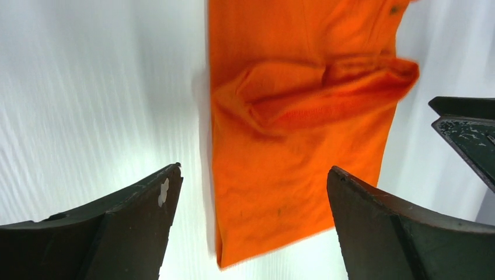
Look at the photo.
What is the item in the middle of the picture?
It is a piece of fabric, like a cloth or garment, with part of it folded over.
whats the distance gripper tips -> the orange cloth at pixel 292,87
10.3 cm
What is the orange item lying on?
A pale, whitish surface.
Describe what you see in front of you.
An orange piece of fabric lies on a pale surface, with a crumpled fold across its middle. Two dark gripper fingers reach in from the bottom of the view, and another dark object sticks in from the right edge. The image is a little blurry.
